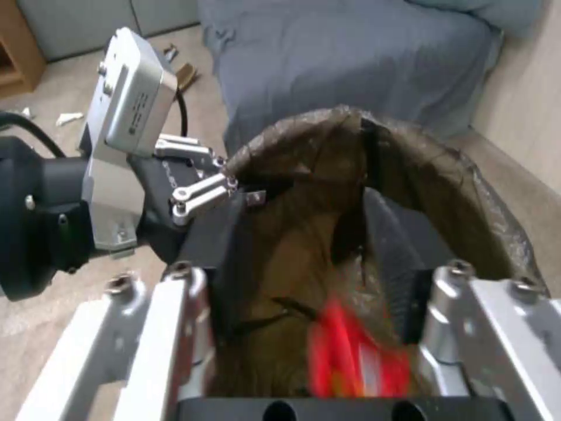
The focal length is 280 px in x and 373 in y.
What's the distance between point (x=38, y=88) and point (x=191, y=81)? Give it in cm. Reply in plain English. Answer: Point (x=191, y=81) lies at a distance from point (x=38, y=88) of about 89.1 centimeters.
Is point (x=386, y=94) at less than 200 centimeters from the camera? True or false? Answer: true
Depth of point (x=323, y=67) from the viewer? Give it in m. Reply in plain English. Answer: The distance from the camera to point (x=323, y=67) is 0.679 meters.
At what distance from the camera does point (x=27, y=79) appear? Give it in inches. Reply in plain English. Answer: Along the camera's viewing axis, point (x=27, y=79) is 59.3 inches out.
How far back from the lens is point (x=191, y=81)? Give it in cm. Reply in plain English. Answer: From where the picture was taken, point (x=191, y=81) is about 141.0 centimeters away.
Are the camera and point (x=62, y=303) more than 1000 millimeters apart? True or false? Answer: false
